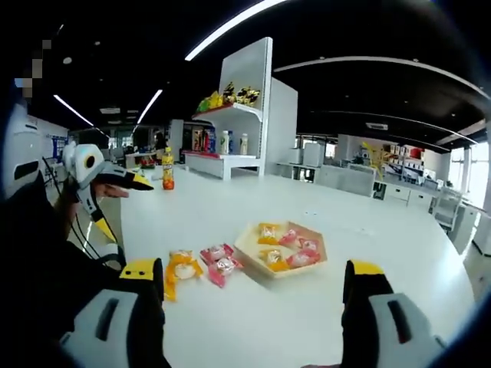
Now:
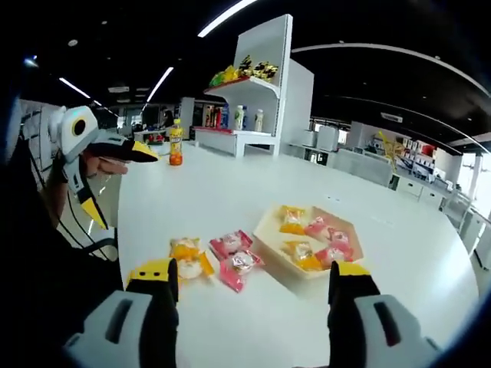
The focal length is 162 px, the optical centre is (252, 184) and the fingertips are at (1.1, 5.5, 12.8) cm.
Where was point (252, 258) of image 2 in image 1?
[232, 262]
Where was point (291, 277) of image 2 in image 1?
[263, 276]
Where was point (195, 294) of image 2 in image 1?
[188, 290]
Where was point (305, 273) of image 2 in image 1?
[274, 273]
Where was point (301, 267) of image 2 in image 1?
[272, 269]
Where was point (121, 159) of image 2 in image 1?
[124, 187]
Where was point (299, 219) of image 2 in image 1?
[273, 233]
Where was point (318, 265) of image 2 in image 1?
[287, 267]
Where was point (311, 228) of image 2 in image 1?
[284, 239]
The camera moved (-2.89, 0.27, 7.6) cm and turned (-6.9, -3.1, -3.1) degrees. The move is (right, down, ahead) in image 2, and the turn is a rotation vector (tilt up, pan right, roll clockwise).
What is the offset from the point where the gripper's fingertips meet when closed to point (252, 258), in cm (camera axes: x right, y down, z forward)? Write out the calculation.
In image 1: (232, 262)
Lens distortion: too large to triangulate
Estimated depth ≈ 21.6 cm
Right of the camera ≈ 0.0 cm
Down from the camera ≈ 10.7 cm
From the fingertips = (right, down, depth) − fingertips = (0.0, 10.7, 21.6) − (1.1, 5.5, 12.8) = (-1.1, 5.2, 8.8) cm
Between the fingers? no
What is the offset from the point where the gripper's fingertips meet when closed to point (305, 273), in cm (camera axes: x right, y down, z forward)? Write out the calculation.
In image 1: (274, 273)
Lens distortion: too large to triangulate
Estimated depth ≈ 18.2 cm
Right of the camera ≈ 7.0 cm
Down from the camera ≈ 11.7 cm
From the fingertips = (right, down, depth) − fingertips = (7.0, 11.7, 18.2) − (1.1, 5.5, 12.8) = (5.9, 6.2, 5.4) cm
Between the fingers? no
